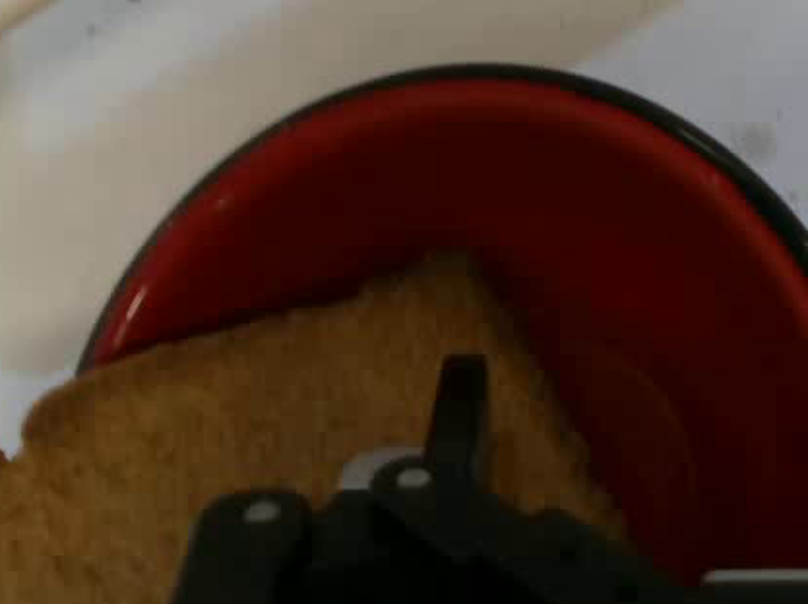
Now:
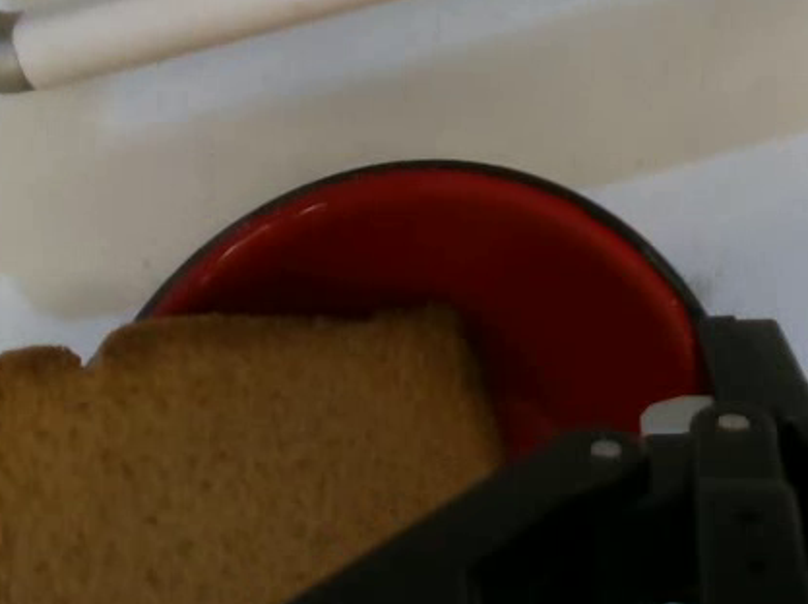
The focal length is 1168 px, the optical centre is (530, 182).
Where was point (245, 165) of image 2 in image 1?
[193, 143]
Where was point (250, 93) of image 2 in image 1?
[178, 58]
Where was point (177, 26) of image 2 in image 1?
out of view
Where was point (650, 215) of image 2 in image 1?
[672, 68]
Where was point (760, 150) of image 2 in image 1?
out of view
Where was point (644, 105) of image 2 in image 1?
out of view
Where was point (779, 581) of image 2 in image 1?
on the gripper
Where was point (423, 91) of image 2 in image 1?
out of view
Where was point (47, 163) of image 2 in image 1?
out of view
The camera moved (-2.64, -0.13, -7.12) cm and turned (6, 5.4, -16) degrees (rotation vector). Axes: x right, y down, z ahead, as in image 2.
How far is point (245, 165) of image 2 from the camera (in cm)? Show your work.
Same point in image 1: (193, 143)
Lens distortion: small
Without the rotation = (193, 143) rotated by (-6, -5.4, 16) degrees = (80, 155)
Shift in x = 80 − 245 = -165 px
Pixels from centre = 80 − 530 = -450 px
Depth = (focal length × move right − pixels from centre × move ahead) ÷ shift = (1168 × (-2.64) − (-450) × (-7.12)) ÷ (-165) = (-3083.52 − 3204) ÷ (-165) = -6287.52 ÷ (-165) = 38.1 cm
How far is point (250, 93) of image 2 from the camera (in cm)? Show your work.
Same point in image 1: (178, 58)
Lens distortion: small
Without the rotation = (178, 58) rotated by (-6, -5.4, 16) degrees = (92, 68)
Shift in x = 92 − 250 = -158 px
Pixels from centre = 92 − 530 = -438 px
Depth = (focal length × move right − pixels from centre × move ahead) ÷ shift = (1168 × (-2.64) − (-438) × (-7.12)) ÷ (-158) = (-3083.52 − 3118.56) ÷ (-158) = -6202.08 ÷ (-158) = 39.3 cm
